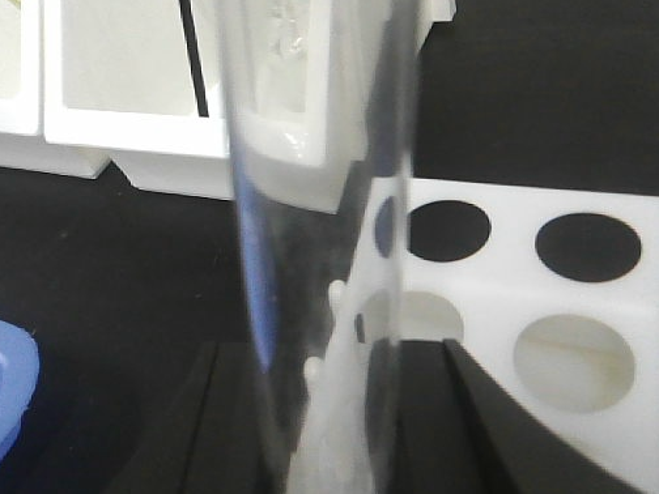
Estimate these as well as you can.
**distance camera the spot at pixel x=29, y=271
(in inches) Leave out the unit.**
12.6

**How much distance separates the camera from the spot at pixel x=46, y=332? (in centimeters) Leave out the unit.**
28.9

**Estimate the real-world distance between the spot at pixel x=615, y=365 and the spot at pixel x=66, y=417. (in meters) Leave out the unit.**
0.206

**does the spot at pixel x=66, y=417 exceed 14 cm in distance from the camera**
yes

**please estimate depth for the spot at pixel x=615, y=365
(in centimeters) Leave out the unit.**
22.8

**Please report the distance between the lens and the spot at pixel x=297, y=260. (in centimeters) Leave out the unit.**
7.7

